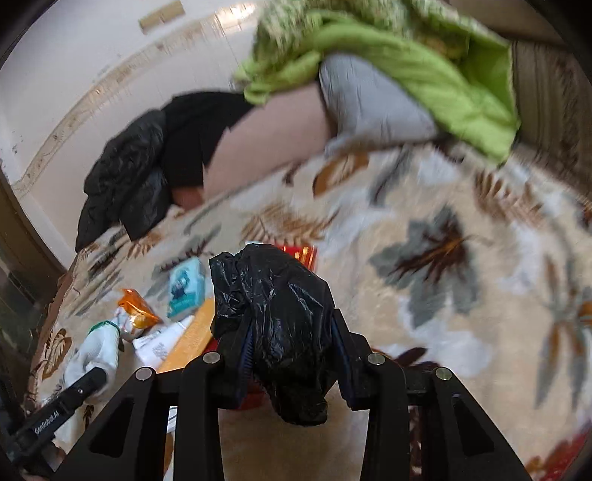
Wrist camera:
- hey which is further back, the point at (164, 346) or the crumpled black plastic bag at (280, 307)
= point at (164, 346)
- I want to know how far the point at (373, 196) is from the camera. I need it in mm. A rough figure will do. Digits only.
= 323
- From the camera, how far is the point at (253, 188), in mm? A rough figure will do. Digits only.
= 495
- Please tell me the depth of the point at (372, 356) as seen from the camera. I need it in mm. A rough figure will do. Digits only.
= 74
- Which one is farther, camera-wise: the point at (303, 240) or the point at (373, 74)?
= point at (373, 74)
- In this image, is the point at (269, 165) over 1000mm away from the camera? Yes or no?
= no
- For the log: distance between the point at (373, 74) and the crumpled black plastic bag at (280, 307), in mm? A rough figure will do. Digits only.
= 554
